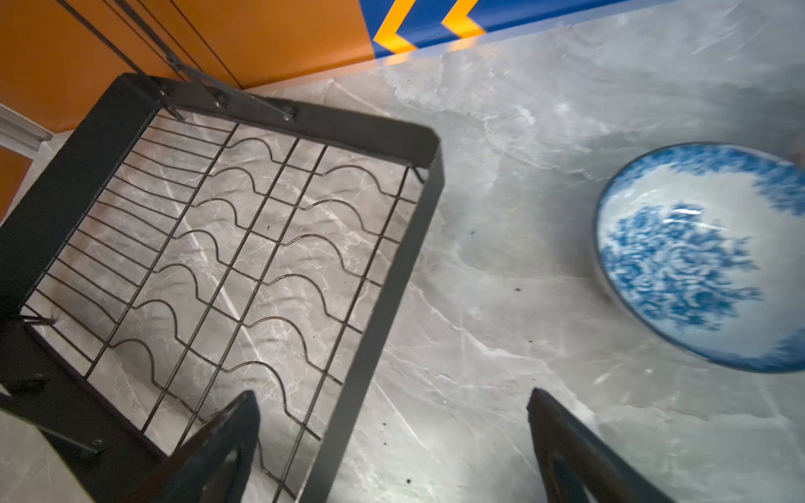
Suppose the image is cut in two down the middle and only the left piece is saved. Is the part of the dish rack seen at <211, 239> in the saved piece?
yes
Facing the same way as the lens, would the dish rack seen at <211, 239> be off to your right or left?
left
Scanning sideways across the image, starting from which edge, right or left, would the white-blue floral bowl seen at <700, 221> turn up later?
left
